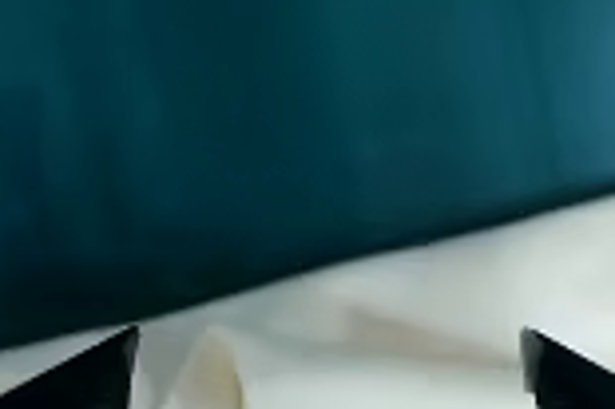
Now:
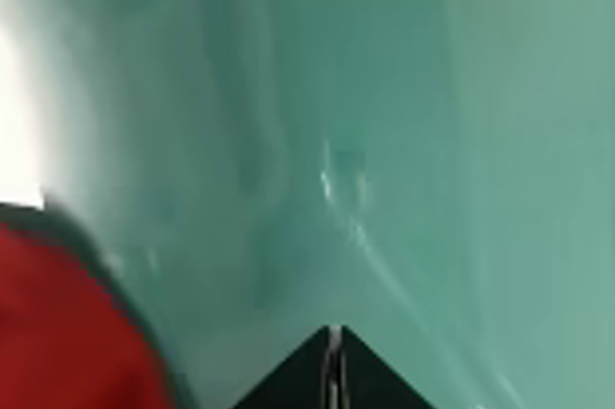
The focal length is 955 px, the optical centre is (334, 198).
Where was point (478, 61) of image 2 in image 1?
out of view
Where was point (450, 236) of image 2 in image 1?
out of view
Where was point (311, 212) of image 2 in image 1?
out of view
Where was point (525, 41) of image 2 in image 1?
out of view
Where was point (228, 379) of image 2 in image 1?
out of view
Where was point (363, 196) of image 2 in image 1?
out of view
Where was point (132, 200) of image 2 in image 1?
out of view
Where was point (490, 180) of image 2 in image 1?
out of view
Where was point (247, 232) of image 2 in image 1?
out of view
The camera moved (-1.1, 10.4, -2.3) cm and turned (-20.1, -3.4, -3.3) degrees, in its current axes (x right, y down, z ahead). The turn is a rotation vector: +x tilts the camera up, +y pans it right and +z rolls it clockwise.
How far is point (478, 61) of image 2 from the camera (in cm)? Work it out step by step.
In image 1: out of view, so can't triangulate
Estimated depth ~ 35.0 cm
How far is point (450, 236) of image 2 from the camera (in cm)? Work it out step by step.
In image 1: out of view, so can't triangulate
Estimated depth ~ 37.6 cm
